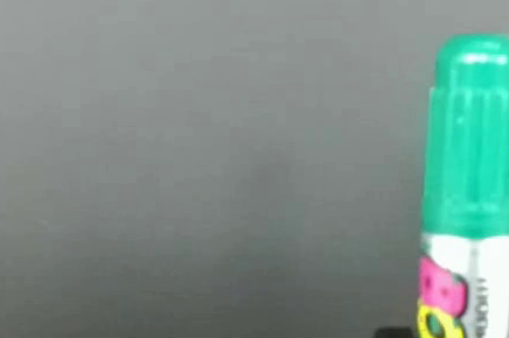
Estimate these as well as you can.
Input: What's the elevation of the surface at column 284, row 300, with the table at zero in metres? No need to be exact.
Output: about 0.00 m
